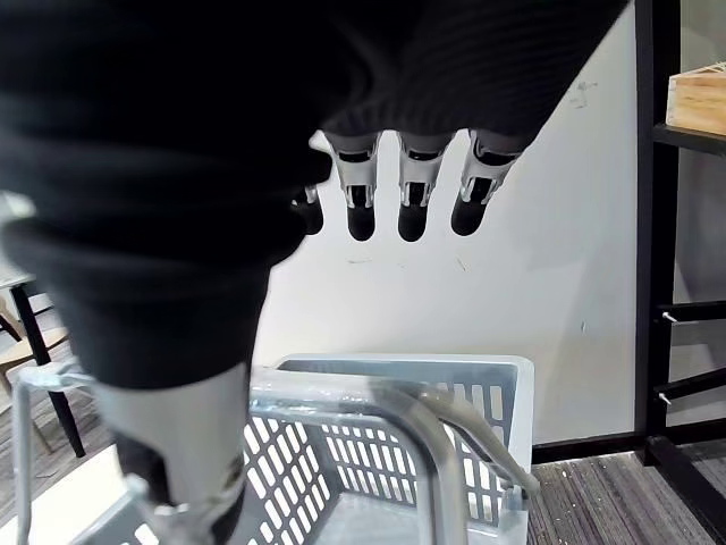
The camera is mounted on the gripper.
Work out whether the point at [217, 499] or the point at [585, 172] is the more distant one.
A) the point at [217, 499] B) the point at [585, 172]
B
Pick the nearer of the point at [106, 184] and the point at [701, 295].
A) the point at [106, 184] B) the point at [701, 295]
A
Which is closer to where the photo was taken from, the point at [648, 23] or the point at [542, 502]?
A) the point at [542, 502] B) the point at [648, 23]
B
How much distance separates the camera from the point at [322, 338]?
A) 34.2 cm B) 67.1 cm
B
